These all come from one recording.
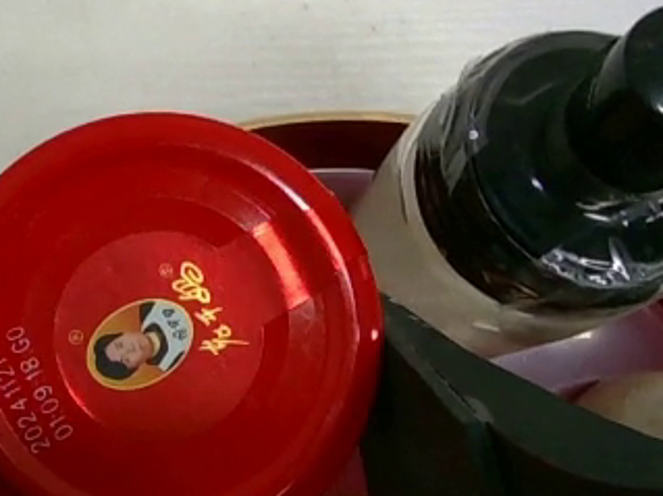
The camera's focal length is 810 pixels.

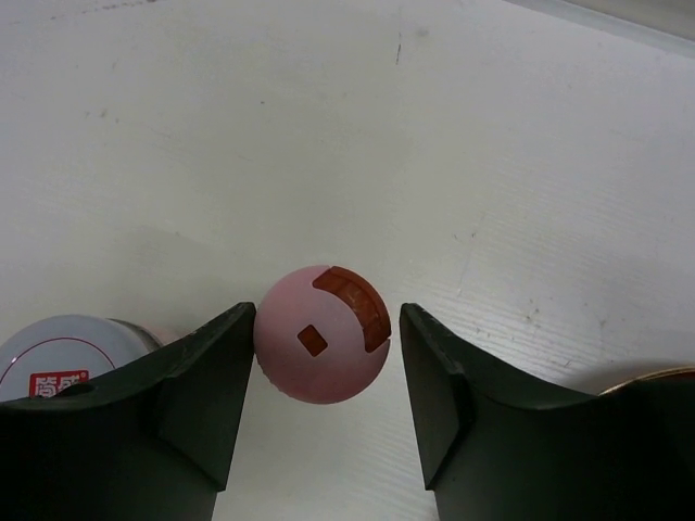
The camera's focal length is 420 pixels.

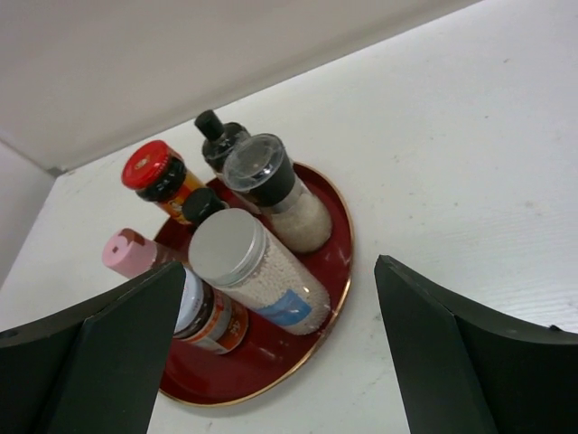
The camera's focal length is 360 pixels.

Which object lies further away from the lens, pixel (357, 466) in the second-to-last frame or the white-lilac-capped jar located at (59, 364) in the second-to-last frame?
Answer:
pixel (357, 466) in the second-to-last frame
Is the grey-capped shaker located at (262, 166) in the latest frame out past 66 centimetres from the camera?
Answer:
no
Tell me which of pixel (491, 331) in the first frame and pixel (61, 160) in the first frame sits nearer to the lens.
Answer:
pixel (61, 160) in the first frame
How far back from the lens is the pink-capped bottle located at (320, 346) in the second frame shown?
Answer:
about 13.6 centimetres
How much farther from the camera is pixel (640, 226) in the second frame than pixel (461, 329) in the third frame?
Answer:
18.8 centimetres
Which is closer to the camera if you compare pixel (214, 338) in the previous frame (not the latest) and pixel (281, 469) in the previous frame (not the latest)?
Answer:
pixel (214, 338) in the previous frame (not the latest)
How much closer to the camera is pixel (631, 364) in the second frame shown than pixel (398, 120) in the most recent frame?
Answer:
20.1 centimetres
